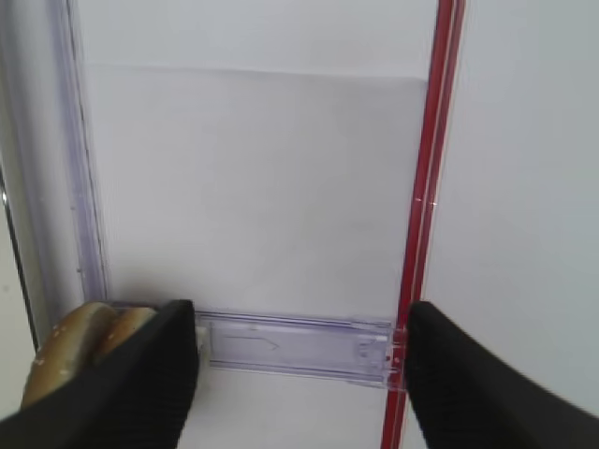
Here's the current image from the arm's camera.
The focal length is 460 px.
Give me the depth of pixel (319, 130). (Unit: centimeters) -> 20.4
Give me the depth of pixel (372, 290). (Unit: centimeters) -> 23.0
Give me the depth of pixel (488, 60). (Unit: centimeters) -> 18.8
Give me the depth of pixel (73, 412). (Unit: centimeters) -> 7.0
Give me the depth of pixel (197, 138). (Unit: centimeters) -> 21.0
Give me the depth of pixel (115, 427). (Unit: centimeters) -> 7.2
